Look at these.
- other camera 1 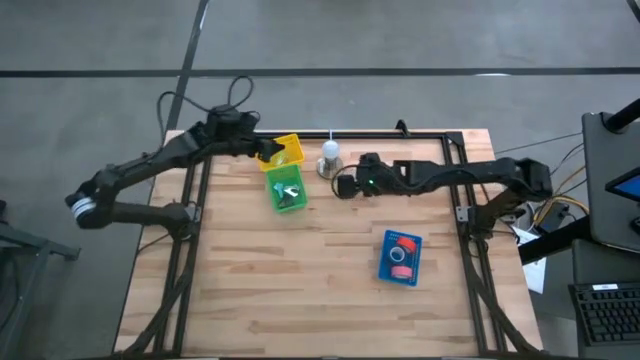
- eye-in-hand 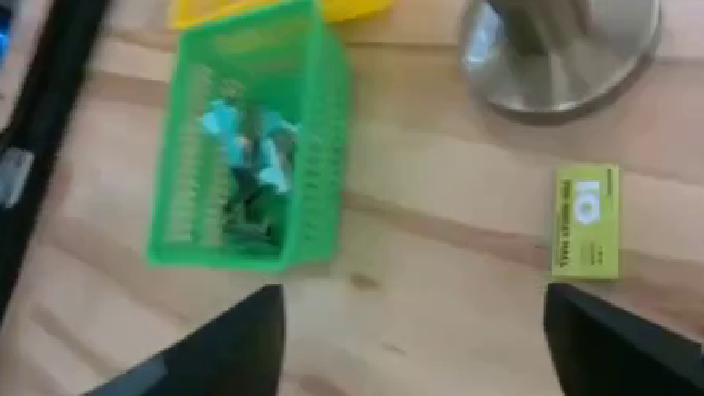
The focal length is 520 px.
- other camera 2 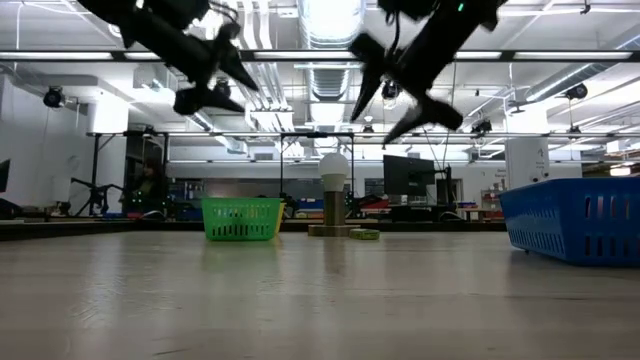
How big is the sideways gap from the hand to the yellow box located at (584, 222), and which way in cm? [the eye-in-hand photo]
Around 8.2 centimetres right.
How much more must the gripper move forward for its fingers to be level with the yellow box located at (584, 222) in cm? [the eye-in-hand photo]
About 12.3 centimetres along the axis.
